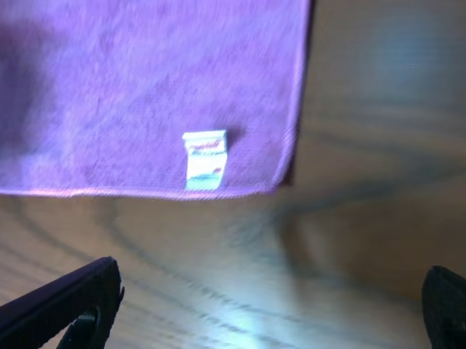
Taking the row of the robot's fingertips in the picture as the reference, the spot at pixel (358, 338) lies below it.
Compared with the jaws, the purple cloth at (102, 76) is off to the left.
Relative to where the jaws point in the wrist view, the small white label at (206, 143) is 14 millimeters up.
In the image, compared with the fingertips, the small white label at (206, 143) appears higher.
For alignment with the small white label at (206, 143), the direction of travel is left.
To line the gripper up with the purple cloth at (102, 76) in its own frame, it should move 116 millimeters left and 43 millimeters up.
